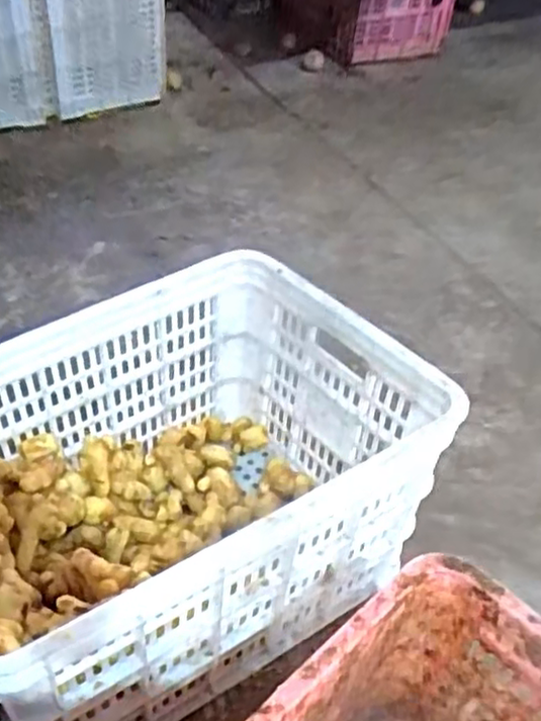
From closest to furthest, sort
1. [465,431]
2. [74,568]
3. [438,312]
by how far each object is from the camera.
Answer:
[74,568]
[465,431]
[438,312]

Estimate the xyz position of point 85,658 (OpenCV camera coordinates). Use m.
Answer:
(-0.149, 0.243, 0.531)

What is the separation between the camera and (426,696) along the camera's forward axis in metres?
0.662

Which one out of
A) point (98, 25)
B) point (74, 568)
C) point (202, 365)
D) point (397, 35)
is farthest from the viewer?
point (397, 35)

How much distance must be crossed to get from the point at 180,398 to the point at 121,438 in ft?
0.318

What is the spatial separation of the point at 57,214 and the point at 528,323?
0.907 m

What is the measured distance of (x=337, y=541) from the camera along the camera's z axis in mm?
713

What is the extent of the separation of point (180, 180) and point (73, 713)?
122.7 centimetres

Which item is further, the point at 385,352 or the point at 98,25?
the point at 98,25

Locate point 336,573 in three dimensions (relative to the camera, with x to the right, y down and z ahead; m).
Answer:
(0.070, 0.231, 0.752)

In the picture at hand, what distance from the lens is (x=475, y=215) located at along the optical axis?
1502 mm

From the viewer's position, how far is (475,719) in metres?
0.620

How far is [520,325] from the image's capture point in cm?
124.6

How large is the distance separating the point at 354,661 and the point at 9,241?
1.174 m

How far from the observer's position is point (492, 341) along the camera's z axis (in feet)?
3.971

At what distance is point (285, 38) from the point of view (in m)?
2.207

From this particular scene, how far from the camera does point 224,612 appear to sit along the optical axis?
24.90 inches

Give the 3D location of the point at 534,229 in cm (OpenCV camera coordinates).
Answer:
(46.9, -22.2, 146.5)

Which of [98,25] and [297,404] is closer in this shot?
[297,404]

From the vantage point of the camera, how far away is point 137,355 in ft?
2.819

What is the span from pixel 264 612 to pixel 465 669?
195mm

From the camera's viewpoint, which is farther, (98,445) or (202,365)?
(202,365)

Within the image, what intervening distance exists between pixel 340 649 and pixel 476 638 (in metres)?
0.136
